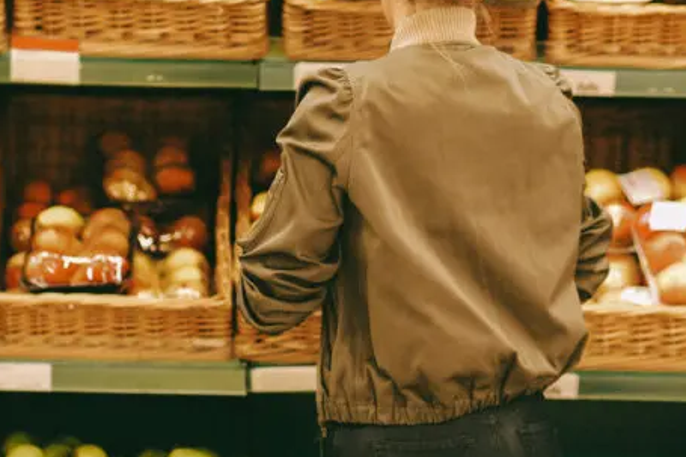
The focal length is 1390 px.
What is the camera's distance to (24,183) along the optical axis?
309 centimetres

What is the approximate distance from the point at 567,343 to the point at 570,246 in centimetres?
13

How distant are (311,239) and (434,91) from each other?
0.24 meters

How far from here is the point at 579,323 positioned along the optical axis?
185 cm

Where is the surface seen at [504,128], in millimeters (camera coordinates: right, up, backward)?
(203, 126, -1741)

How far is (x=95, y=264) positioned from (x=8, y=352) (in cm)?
23

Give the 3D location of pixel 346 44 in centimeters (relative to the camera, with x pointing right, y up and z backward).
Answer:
(1, 34, -253)

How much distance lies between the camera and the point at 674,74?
2.58 m

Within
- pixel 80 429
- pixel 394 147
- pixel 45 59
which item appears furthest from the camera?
pixel 80 429

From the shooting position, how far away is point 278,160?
2.93m

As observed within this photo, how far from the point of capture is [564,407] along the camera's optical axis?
3327mm

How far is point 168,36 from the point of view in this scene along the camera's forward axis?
8.27 feet

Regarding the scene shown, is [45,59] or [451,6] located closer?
[451,6]

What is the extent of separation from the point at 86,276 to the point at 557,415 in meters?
1.27

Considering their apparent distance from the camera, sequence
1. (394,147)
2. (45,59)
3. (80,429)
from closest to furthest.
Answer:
(394,147)
(45,59)
(80,429)

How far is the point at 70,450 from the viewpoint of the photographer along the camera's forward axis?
2946mm

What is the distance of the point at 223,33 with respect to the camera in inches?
99.1

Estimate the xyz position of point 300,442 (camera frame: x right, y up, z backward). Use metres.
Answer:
(-0.10, -0.51, -3.32)

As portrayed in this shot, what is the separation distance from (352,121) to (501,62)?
0.22 m

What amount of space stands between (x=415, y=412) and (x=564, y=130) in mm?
414

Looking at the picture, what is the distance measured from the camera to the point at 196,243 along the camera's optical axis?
2.81 metres

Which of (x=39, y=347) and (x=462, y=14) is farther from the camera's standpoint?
(x=39, y=347)

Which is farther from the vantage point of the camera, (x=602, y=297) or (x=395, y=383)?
(x=602, y=297)
